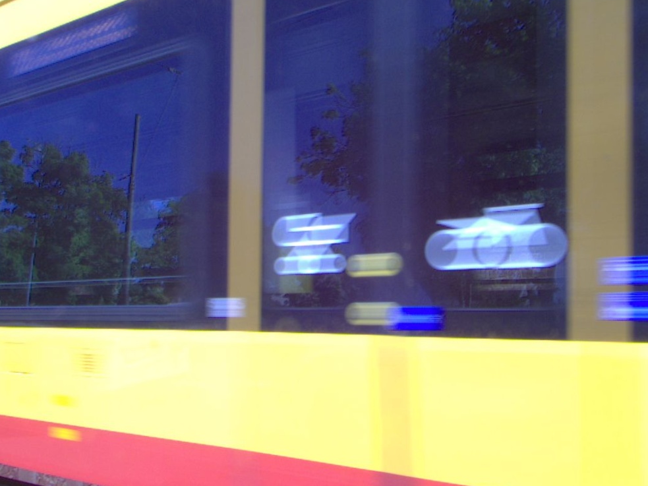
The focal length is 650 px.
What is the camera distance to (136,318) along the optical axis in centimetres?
313

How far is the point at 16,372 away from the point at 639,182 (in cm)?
339

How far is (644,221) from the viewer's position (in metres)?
2.06

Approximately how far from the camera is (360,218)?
244 centimetres

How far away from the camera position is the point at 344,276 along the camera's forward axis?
2534mm

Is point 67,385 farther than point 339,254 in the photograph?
Yes

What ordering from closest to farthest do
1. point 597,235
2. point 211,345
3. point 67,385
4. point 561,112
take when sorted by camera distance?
point 597,235 → point 561,112 → point 211,345 → point 67,385

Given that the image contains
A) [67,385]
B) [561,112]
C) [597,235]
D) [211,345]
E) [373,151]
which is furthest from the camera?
[67,385]

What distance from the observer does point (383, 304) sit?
2.40m

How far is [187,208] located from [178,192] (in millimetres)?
166

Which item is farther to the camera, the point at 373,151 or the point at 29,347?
the point at 29,347

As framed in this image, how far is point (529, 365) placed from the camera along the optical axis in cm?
208

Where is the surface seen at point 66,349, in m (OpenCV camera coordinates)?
(-1.36, 0.55, 3.47)

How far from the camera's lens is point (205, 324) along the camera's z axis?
9.70 ft

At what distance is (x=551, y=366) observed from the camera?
2.03 meters

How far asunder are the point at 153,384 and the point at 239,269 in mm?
785

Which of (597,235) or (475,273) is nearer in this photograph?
(597,235)

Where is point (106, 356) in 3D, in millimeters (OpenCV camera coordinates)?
(-1095, 553, 3286)

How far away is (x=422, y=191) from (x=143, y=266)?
1548 millimetres

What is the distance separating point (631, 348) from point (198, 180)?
1985mm

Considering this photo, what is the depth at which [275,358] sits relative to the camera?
269cm

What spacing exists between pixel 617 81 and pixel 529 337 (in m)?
0.81

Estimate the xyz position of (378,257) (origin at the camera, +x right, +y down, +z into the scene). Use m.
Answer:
(0.21, 0.06, 2.48)
